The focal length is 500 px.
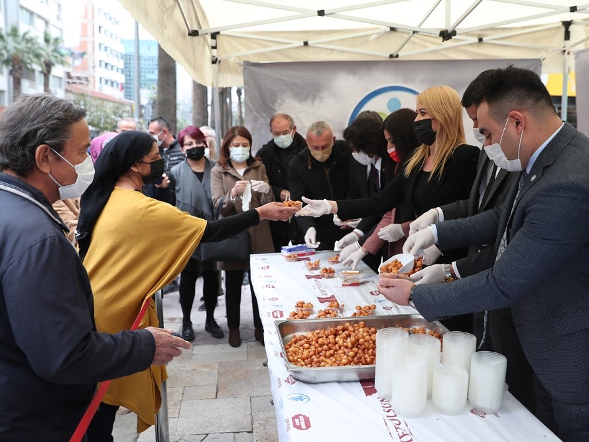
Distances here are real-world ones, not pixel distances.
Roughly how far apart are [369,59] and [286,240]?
2.87 metres

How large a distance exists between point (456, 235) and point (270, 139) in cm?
429

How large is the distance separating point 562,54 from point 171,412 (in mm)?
6296

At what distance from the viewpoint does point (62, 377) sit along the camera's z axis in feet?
4.57

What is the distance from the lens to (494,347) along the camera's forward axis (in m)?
2.41

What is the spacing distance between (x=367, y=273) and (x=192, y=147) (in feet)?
7.77

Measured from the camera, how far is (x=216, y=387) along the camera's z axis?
391cm

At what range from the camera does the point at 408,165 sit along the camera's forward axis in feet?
10.9

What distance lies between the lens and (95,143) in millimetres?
4644

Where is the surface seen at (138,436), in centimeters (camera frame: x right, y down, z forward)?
(-101, 139, 326)

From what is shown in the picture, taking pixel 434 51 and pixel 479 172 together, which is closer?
pixel 479 172

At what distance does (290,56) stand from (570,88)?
32.4 feet

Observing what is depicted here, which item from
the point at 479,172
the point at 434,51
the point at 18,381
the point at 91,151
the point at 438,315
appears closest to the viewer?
the point at 18,381

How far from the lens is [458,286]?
1.70m

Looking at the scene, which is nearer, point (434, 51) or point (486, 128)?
point (486, 128)

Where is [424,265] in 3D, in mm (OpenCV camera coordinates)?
(844, 290, 3247)

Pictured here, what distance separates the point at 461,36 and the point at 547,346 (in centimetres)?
533

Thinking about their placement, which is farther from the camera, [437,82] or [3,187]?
[437,82]

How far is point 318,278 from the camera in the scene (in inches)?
131

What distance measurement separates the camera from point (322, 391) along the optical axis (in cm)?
167

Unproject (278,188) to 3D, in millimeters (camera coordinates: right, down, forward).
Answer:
(-160, -325, 4978)

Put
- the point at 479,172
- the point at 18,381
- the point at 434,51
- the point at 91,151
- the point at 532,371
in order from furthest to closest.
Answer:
the point at 434,51 → the point at 91,151 → the point at 479,172 → the point at 532,371 → the point at 18,381

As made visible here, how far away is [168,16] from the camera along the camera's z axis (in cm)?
391
